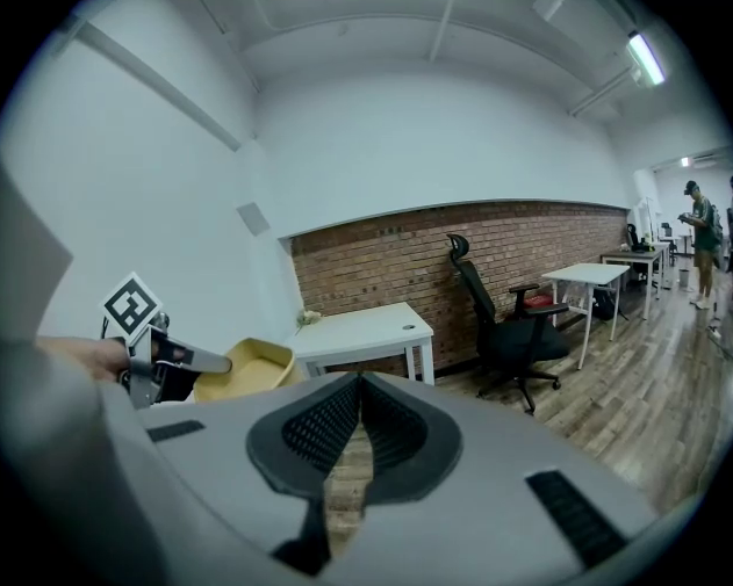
Does the spot at (x=399, y=204) or the spot seen at (x=253, y=364) sit farther from the camera?
the spot at (x=399, y=204)

How far are the spot seen at (x=253, y=364) and the spot at (x=399, y=204) from each other?
approximately 119.5 cm

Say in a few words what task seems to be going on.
handling a yellow tray

How far back from the lens is the spot at (x=507, y=164)?
approximately 103.5 cm

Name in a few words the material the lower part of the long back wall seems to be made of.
reddish-brown brick

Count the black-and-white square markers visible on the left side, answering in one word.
One

